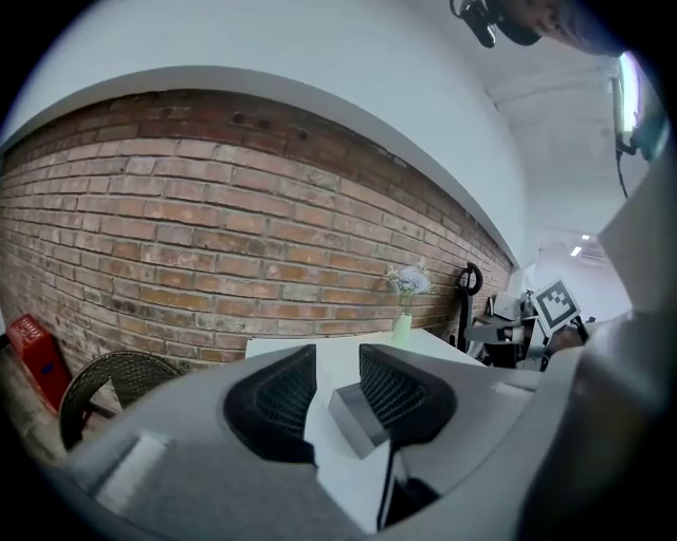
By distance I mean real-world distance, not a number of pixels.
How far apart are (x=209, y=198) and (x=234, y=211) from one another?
7.7cm

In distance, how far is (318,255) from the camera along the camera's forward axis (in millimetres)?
480

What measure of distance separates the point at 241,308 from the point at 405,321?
0.56 metres

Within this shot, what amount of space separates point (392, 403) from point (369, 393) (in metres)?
0.03

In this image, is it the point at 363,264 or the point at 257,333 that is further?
the point at 363,264

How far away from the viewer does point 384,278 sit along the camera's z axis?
60.1cm

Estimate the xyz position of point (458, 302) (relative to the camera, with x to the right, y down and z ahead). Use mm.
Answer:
(830, 234, 933)

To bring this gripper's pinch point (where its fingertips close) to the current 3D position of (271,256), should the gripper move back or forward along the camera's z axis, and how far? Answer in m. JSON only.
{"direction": "forward", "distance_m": 0.314}

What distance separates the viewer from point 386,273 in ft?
1.97

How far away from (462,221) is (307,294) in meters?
0.96

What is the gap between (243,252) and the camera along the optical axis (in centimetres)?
39.1

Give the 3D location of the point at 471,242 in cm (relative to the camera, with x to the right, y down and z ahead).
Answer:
(88.6, -17.5, 87.3)

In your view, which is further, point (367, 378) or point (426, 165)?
point (426, 165)

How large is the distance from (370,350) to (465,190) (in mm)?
781

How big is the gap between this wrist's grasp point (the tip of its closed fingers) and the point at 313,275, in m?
0.39

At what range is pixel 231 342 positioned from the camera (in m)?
0.41

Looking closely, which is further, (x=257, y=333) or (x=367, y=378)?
(x=257, y=333)

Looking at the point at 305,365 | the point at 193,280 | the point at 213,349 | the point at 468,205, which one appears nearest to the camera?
the point at 305,365

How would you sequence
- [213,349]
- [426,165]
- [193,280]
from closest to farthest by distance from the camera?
[193,280], [213,349], [426,165]

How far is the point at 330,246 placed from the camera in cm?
49.0

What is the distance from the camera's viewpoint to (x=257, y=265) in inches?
16.26

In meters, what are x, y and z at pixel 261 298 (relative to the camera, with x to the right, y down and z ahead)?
(-0.219, 0.086, 0.432)

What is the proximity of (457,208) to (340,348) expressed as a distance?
0.93 meters

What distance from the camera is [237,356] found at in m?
0.43

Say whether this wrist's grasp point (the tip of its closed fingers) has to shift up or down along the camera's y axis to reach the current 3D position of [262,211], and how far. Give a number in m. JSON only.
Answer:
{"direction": "up", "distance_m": 0.207}

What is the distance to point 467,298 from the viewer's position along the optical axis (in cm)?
61.6

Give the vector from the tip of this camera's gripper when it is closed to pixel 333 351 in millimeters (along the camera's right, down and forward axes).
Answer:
(-20, 197, 341)
